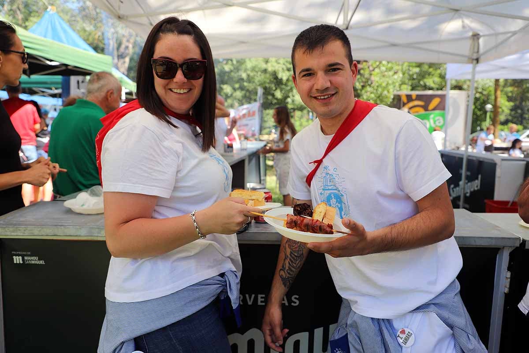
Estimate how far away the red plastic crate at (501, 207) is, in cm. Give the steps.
Opposite edges: (484, 206), (517, 206)
Physical span: about 33.7 cm
Span in pixels = 517 - 484 = 33 px
Focal length: about 380 px
Distance from the camera = focal length * physical span / span in pixels = 380 * 33.7 / 33 = 388.1 cm
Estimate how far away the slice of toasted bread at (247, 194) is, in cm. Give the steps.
Opposite edges: (230, 193), (264, 196)
Physical span: about 16.1 cm
Span in pixels = sqrt((264 - 230)^2 + (196 - 193)^2) = 34 px
Distance from the camera = focal length * physical span / span in pixels = 380 * 16.1 / 34 = 179.9 cm
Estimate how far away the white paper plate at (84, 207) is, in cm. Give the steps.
Opposite edges: (64, 206), (103, 204)
Physical span: about 26.6 cm
Span in pixels = sqrt((103 - 64)^2 + (206 - 204)^2) = 39 px
Distance from the camera = focal length * physical span / span in pixels = 380 * 26.6 / 39 = 259.2 cm
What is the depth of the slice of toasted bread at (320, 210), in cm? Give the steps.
Opposite edges: (323, 202), (318, 220)
Physical span: about 7.7 cm
Span in pixels = sqrt((323 - 318)^2 + (220 - 202)^2) = 19 px
Distance from the camera = focal length * physical span / span in pixels = 380 * 7.7 / 19 = 154.0 cm
